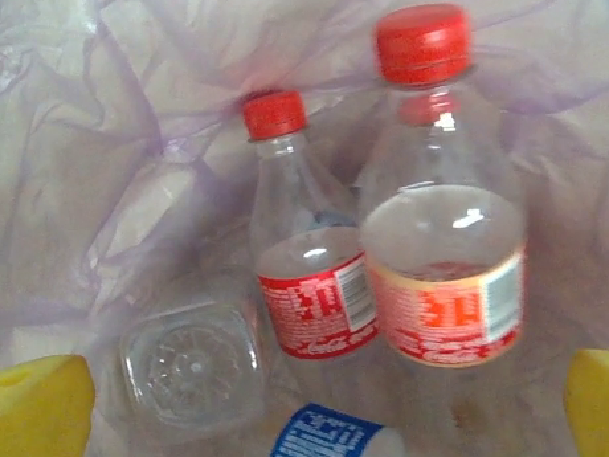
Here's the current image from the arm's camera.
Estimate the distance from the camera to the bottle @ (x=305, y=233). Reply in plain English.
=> Roughly 9.2 in.
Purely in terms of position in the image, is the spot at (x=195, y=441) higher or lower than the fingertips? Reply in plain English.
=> The spot at (x=195, y=441) is lower in the image.
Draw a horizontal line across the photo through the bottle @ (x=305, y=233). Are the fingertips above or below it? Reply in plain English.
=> The fingertips appear below the bottle @ (x=305, y=233) in the photo.
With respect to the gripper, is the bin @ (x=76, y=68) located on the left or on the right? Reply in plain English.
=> Left, that's it.
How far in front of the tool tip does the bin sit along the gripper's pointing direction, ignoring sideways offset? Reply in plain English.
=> Estimated 2.8 in.
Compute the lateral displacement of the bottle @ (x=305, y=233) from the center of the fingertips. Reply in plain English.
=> 0.4 in left.
